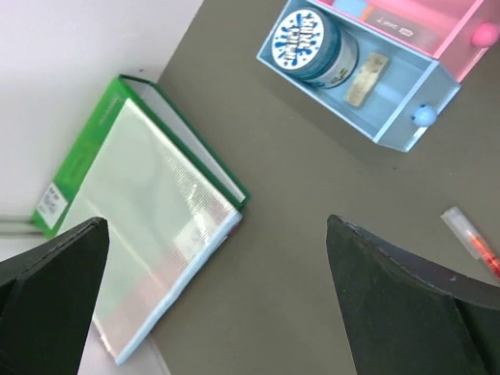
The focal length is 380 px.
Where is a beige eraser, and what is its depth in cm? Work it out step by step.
Pixel: (376, 62)
Endpoints: (349, 103), (381, 55)
Apparent size = sqrt((381 - 349)**2 + (103 - 55)**2) = 58 px
Physical size ~ 5.4 cm
Depth = focal length * physical size / apparent size = 380 * 5.4 / 58 = 35.4 cm
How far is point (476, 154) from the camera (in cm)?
32.2
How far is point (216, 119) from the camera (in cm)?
54.0
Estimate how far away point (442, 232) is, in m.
0.33
